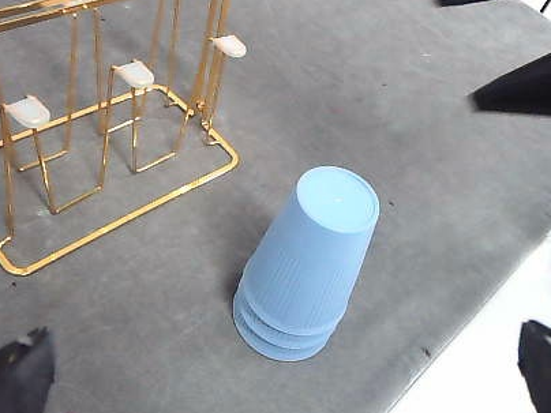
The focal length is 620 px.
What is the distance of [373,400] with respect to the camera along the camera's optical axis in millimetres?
480

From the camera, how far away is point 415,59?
0.797m

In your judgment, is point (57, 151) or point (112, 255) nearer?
point (112, 255)

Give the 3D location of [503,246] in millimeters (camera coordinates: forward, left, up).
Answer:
(619, -229, -40)

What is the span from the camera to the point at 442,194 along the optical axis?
2.117ft

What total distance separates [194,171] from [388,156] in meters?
0.215

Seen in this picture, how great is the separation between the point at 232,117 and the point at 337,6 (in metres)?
0.289

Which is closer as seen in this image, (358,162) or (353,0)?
(358,162)

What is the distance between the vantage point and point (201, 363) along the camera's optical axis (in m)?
0.466

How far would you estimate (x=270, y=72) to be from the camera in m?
0.708

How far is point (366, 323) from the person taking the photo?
0.522m

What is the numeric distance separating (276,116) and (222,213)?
154 millimetres

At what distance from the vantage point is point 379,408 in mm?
477

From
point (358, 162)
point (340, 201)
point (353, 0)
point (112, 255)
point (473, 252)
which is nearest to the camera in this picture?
point (340, 201)

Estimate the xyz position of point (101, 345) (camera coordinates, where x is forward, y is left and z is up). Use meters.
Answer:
(0.457, 0.126, -0.101)

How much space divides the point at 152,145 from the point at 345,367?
0.273 m

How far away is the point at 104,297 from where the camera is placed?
1.578 ft

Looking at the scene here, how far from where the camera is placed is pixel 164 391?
44.6cm

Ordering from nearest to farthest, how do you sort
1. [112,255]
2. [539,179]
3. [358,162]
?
1. [112,255]
2. [358,162]
3. [539,179]

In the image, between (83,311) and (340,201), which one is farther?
(83,311)

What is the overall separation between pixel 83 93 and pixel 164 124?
3.37 inches

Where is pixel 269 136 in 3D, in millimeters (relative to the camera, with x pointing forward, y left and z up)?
(640, 6, 72)

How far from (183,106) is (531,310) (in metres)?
0.391
